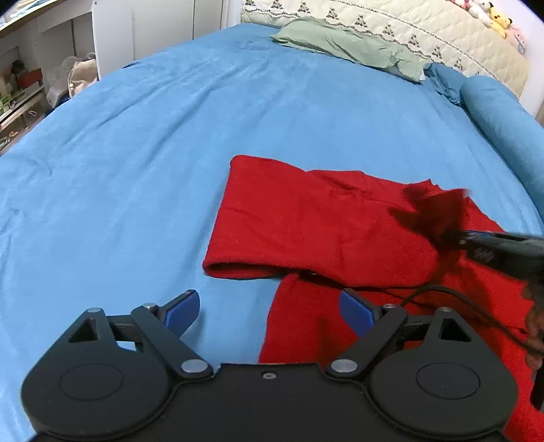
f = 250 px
Locate the green pillow and estimate the distance from the camera (cm).
Answer: (350, 44), 76 centimetres
Find the blue bed sheet. Give the pixel, then the depth in cm.
Answer: (153, 153), 28 centimetres
Locate a red garment and estimate the distance from the camera (cm).
Answer: (306, 221), 25 centimetres
Depth reading at the point at (313, 151), in cm? No need to be exact.
Answer: About 33 centimetres.
